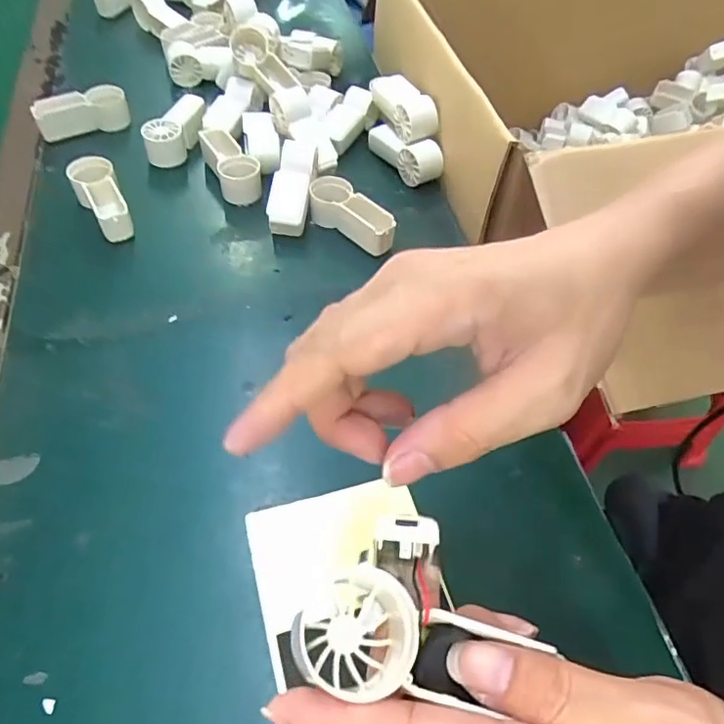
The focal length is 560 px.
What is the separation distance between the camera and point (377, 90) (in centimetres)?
59.7

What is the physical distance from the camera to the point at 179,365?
0.425m

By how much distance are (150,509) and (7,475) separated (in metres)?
0.099

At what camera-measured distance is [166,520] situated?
35.2 cm

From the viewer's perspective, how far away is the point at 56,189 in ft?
1.796

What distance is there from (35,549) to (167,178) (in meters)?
0.381

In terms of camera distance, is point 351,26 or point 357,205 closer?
point 357,205

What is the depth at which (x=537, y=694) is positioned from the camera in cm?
17.4

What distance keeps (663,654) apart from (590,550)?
0.066 metres

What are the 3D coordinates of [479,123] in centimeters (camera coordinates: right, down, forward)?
(12.3, -25.0, 58.5)

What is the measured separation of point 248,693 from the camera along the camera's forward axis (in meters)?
0.309

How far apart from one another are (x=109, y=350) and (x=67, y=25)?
0.620 m

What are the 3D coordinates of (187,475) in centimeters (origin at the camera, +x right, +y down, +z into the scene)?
(-11.6, 7.5, 36.9)

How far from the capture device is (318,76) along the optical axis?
66.5 centimetres

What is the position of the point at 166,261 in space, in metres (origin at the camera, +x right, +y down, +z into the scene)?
(-0.174, -0.089, 0.496)

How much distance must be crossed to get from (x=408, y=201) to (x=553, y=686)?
0.465m

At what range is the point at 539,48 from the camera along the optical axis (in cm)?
92.1

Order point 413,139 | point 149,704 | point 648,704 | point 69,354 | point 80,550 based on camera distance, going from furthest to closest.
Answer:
point 413,139, point 69,354, point 80,550, point 149,704, point 648,704

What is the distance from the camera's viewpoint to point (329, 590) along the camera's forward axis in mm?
323

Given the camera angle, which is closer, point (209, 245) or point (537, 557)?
point (537, 557)

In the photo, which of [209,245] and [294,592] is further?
[209,245]

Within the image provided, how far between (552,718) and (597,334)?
0.124 m

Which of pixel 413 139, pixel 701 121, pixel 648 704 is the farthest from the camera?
pixel 701 121
